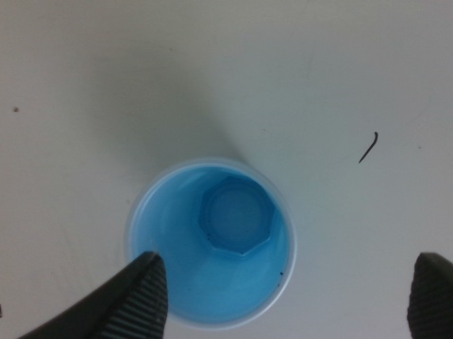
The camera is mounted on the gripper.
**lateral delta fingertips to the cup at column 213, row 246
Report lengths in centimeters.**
For the fingers to line up with the cup at column 213, row 246, the hand should shift 3.6 cm to the left.

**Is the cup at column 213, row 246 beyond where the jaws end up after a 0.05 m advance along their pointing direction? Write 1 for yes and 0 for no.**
1

